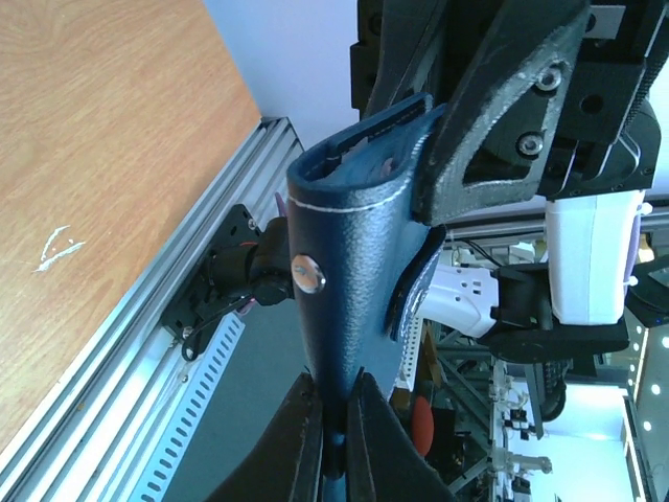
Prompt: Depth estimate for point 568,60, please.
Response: 0.105 m

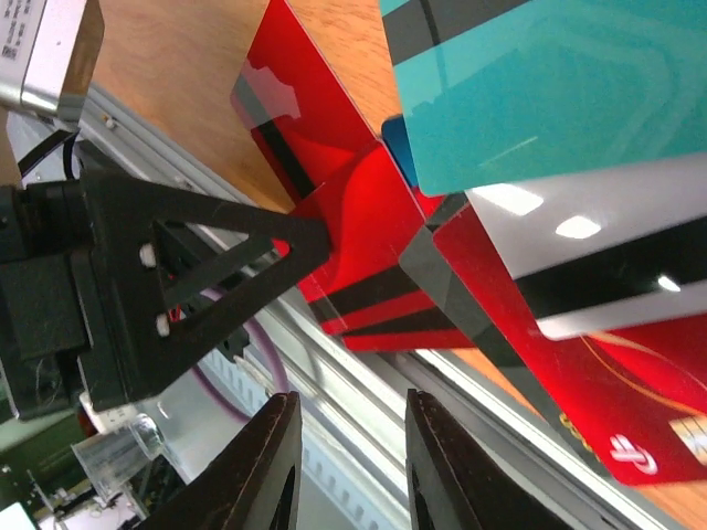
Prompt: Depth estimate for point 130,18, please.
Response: 0.205 m

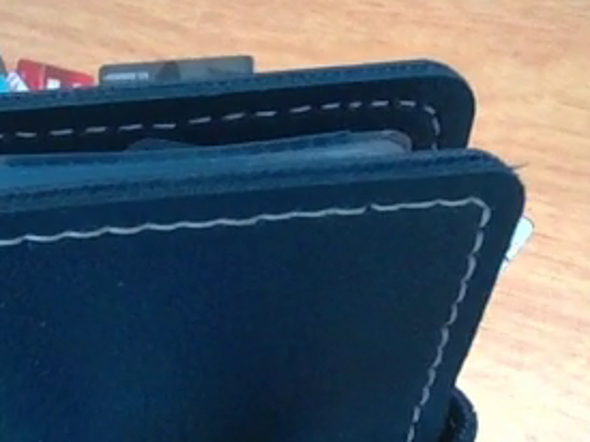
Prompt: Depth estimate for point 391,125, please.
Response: 0.079 m

